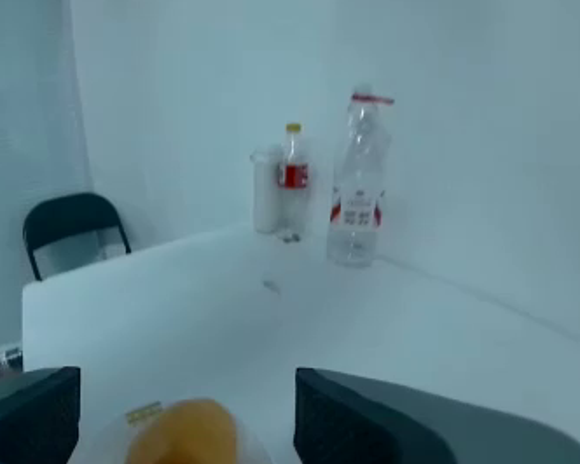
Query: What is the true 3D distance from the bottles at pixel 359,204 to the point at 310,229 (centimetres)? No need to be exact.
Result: 17cm
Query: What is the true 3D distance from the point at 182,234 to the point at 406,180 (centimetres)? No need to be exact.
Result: 75cm
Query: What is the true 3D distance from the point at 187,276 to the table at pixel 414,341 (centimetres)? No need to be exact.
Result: 37cm
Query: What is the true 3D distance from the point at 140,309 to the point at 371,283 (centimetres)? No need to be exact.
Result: 39cm
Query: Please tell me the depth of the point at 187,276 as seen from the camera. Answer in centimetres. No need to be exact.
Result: 44cm
